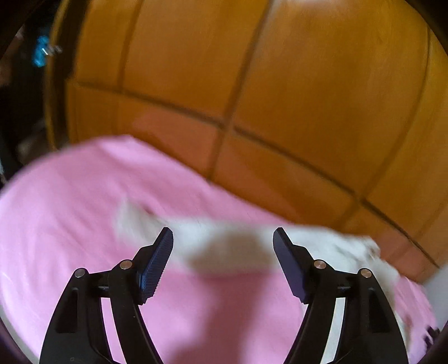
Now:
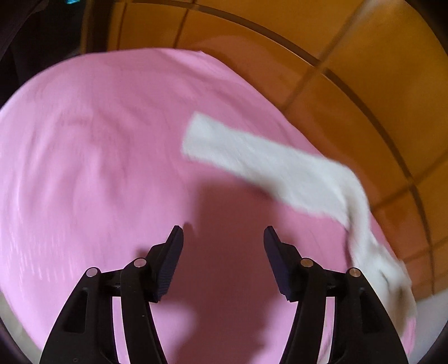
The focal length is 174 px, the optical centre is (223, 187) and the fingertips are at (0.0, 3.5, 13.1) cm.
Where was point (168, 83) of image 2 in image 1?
[103, 184]
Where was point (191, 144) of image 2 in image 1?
[118, 240]
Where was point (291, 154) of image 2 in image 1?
[210, 226]
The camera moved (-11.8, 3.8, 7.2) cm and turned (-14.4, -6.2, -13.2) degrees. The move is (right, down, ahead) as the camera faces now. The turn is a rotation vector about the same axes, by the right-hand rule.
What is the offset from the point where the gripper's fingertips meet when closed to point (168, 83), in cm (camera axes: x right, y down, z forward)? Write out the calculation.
In image 1: (103, 184)
Lens distortion: too large to triangulate
Estimated depth ≈ 25.4 cm
Right of the camera ≈ -9.6 cm
Down from the camera ≈ -18.3 cm
Offset = (right, down, depth) − fingertips = (-9.6, -18.3, 25.4) − (0.0, 3.5, 13.1) = (-9.6, -21.8, 12.3) cm
Is that point where the fingertips would close? no
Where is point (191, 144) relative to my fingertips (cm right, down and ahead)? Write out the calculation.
In image 1: (118, 240)
Lens distortion: too large to triangulate
Estimated depth ≈ 20.0 cm
Right of the camera ≈ -3.9 cm
Down from the camera ≈ -5.1 cm
Offset = (right, down, depth) − fingertips = (-3.9, -5.1, 20.0) − (0.0, 3.5, 13.1) = (-3.9, -8.6, 6.9) cm
Is that point where the fingertips would close? no
